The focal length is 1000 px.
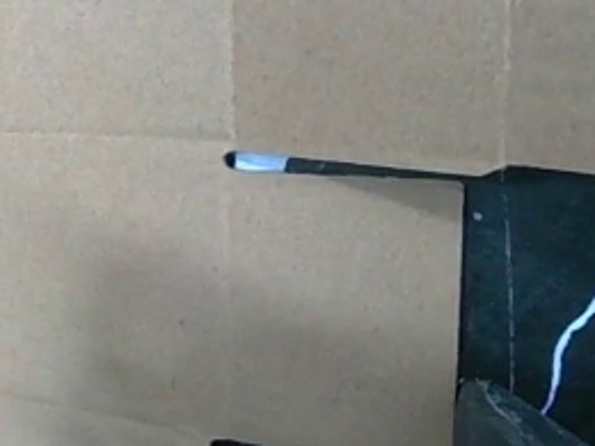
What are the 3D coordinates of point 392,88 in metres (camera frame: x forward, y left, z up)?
(0.150, -0.014, 0.020)

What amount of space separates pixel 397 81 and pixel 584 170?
0.030m

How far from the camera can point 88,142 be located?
0.564 feet

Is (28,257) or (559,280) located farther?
(28,257)

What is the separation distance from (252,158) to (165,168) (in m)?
0.016

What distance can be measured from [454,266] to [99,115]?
6.6cm

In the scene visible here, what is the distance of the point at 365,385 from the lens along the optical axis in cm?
15.8

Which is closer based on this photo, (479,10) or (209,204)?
(479,10)

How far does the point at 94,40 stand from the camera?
0.554 feet

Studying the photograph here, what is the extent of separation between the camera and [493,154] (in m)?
0.146

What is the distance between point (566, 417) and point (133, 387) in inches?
2.93

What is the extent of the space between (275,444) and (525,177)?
61 millimetres

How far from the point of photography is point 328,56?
0.504 feet

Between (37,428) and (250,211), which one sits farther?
(37,428)

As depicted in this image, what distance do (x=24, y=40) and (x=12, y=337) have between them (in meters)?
0.055

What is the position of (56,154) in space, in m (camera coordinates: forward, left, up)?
(0.175, 0.043, 0.012)

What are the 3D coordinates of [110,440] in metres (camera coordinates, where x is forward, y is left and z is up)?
(0.178, 0.034, -0.040)

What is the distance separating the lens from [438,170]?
14.9cm

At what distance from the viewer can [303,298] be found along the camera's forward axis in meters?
0.160

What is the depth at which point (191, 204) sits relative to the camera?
166 mm

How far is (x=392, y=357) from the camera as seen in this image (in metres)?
0.156
